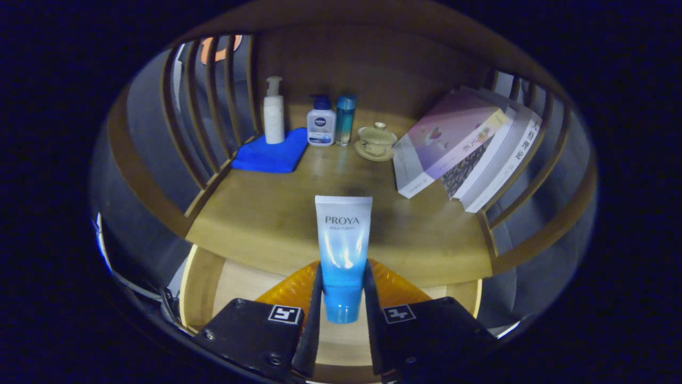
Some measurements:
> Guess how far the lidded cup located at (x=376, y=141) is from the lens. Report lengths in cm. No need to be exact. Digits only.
31
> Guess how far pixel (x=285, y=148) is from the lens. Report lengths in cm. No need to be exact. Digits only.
32
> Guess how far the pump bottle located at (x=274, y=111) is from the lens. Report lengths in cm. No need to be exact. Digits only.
29
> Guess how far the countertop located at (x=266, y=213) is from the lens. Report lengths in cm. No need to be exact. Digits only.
23
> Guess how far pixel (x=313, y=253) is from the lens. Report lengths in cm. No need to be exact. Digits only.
20
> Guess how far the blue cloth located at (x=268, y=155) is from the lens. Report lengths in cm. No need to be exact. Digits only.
29
